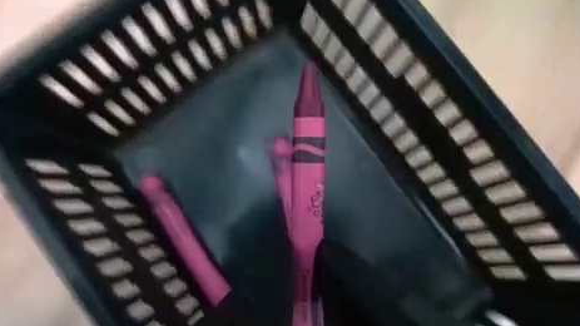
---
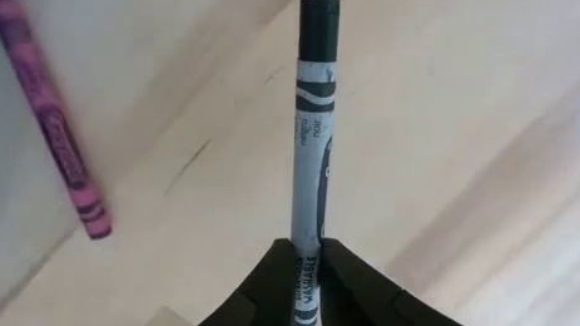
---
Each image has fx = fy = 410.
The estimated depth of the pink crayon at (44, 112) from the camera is 125mm.
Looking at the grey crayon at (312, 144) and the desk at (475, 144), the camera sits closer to the grey crayon.
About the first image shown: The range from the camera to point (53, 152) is 122mm.
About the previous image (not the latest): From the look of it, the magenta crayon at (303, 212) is 104mm from the camera.
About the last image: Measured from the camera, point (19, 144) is 128mm away.
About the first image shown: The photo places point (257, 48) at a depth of 161mm.
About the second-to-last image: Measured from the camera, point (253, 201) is 152mm away.
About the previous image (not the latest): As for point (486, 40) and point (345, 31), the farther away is point (486, 40).
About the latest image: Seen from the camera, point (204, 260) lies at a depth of 155mm.
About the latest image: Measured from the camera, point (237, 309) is 65mm away.
